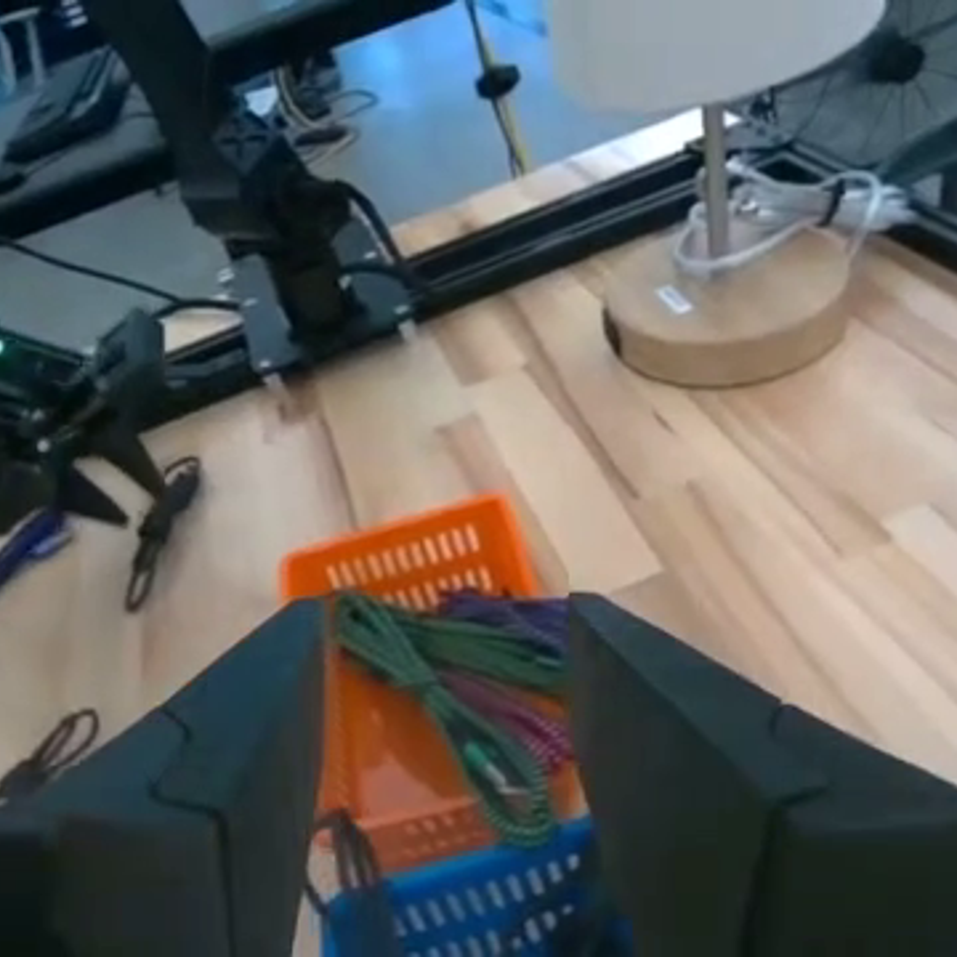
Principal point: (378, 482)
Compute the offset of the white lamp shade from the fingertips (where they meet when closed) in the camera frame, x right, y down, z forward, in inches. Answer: (4.6, -8.4, 11.0)
